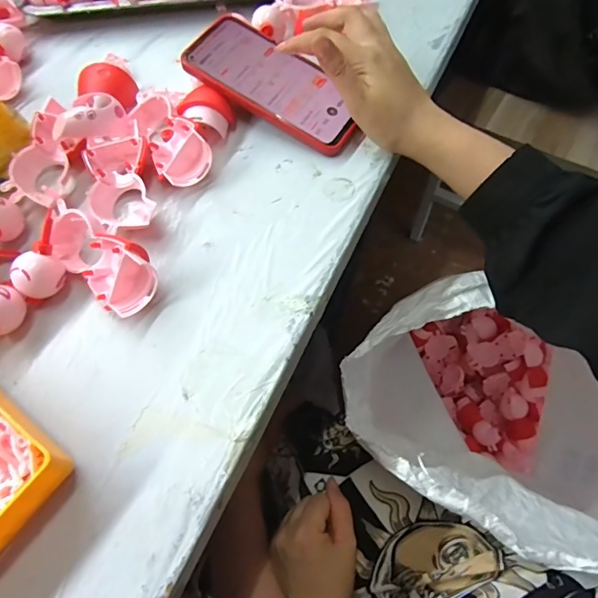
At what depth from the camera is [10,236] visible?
0.353 metres

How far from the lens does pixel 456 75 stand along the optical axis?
0.818 metres

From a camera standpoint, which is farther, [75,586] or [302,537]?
[302,537]

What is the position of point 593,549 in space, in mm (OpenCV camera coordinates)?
(247, 210, 374)

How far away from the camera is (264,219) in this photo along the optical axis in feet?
1.183

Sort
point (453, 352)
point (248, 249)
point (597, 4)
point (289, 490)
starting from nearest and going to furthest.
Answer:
point (248, 249) < point (289, 490) < point (597, 4) < point (453, 352)

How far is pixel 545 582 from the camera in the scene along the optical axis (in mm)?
342

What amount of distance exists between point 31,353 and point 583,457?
76.9cm

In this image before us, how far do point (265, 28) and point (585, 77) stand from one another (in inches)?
23.14

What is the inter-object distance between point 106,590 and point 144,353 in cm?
14.1

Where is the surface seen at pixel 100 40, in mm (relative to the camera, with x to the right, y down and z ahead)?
(-212, -277, 472)

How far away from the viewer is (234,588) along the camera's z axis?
425 millimetres

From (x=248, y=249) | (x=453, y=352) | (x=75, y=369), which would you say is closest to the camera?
(x=75, y=369)

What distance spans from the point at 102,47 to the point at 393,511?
1.842 feet

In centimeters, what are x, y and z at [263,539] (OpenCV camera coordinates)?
(-3.5, 23.6, 43.7)

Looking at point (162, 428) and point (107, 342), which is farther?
point (107, 342)

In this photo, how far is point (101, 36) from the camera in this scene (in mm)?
472

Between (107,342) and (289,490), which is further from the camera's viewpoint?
(289,490)

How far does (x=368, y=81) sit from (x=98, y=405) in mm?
310

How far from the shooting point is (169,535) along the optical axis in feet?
0.866

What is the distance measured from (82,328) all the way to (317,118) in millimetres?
260

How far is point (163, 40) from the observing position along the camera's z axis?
480mm

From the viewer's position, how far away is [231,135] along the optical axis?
405 mm
